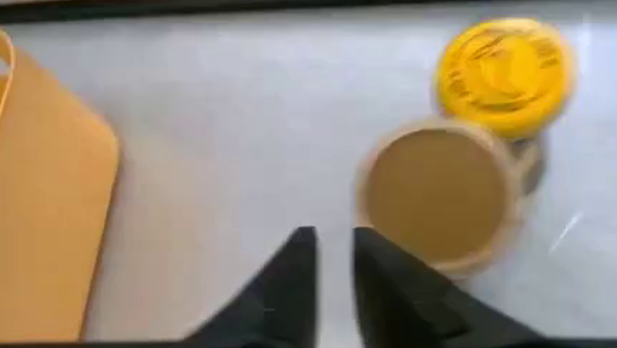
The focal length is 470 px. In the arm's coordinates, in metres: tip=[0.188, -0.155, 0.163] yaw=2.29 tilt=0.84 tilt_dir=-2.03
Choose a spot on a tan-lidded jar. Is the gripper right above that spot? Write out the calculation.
Tan-lidded jar: at (446, 196)
Going straight down, the gripper lands at: (435, 310)
Gap right in the image: about 0.022 m
Gap up in the image: about 0.028 m
Image right, in the arm's axes = (cos(yaw), sin(yaw)) = (cos(2.29), sin(2.29)) = (-0.659, 0.752)
Image up, in the arm's axes = (-sin(yaw), cos(yaw)) = (-0.752, -0.659)
Move = gap right * image right + gap up * image up = 0.022 * (-0.659, 0.752) + 0.028 * (-0.752, -0.659) = (-0.036, -0.002) m
New position = tip + move = (0.188, -0.155) + (-0.036, -0.002) = (0.152, -0.157) m
Length of the move = sqrt((-0.036)^2 + (-0.002)^2) = 0.036 m
Lined up (within 0.02 m)? 0.036 >= 0.02, so no
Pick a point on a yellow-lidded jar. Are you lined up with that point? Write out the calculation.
Yellow-lidded jar: at (503, 73)
Going straight down, the gripper lands at: (435, 310)
Gap right in the image: about 0.048 m
Gap up in the image: about 0.075 m
Image right, in the arm's axes = (cos(yaw), sin(yaw)) = (cos(2.29), sin(2.29)) = (-0.659, 0.752)
Image up, in the arm's axes = (-sin(yaw), cos(yaw)) = (-0.752, -0.659)
Move = gap right * image right + gap up * image up = 0.048 * (-0.659, 0.752) + 0.075 * (-0.752, -0.659) = (-0.088, -0.013) m
New position = tip + move = (0.188, -0.155) + (-0.088, -0.013) = (0.100, -0.168) m
Length of the move = sqrt((-0.088)^2 + (-0.013)^2) = 0.089 m
Lined up (within 0.02 m)? 0.089 >= 0.02, so no
